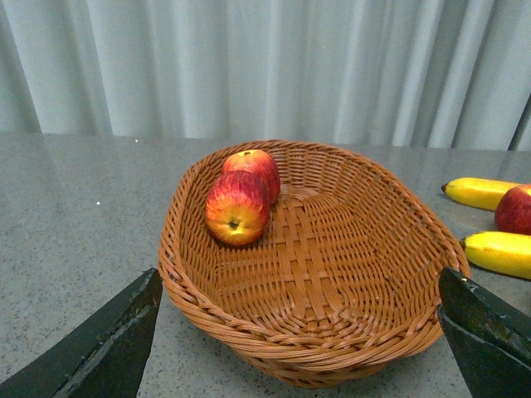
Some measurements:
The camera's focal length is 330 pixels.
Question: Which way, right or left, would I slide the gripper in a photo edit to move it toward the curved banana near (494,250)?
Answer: right

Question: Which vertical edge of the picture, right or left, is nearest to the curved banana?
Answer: right

